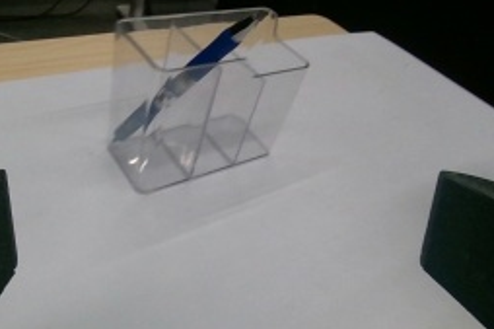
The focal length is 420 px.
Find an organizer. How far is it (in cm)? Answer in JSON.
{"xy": [197, 111], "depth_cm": 26.8}
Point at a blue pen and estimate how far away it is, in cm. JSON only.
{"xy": [226, 41], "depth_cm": 23.8}
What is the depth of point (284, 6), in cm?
141.4
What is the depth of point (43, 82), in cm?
37.3
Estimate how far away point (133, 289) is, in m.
0.249
